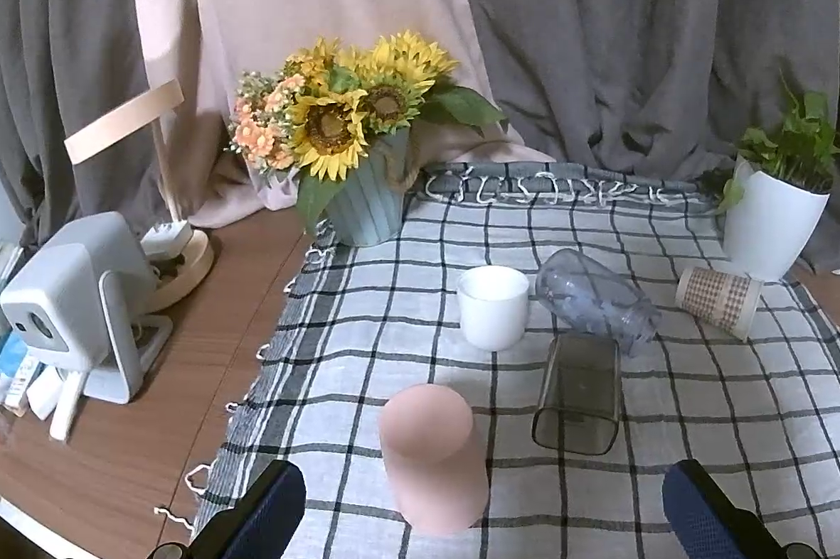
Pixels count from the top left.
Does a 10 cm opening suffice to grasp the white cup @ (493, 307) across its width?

Yep.

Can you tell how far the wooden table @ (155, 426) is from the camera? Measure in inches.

Approximately 14.4 in.

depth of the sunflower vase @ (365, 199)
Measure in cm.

Roughly 50.6 cm.

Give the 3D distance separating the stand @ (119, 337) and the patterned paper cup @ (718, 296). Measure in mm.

Close to 646 mm.

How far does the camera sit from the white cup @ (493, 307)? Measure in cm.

The depth is 38.6 cm.

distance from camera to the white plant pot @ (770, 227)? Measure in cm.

Roughly 46.0 cm from the viewpoint.

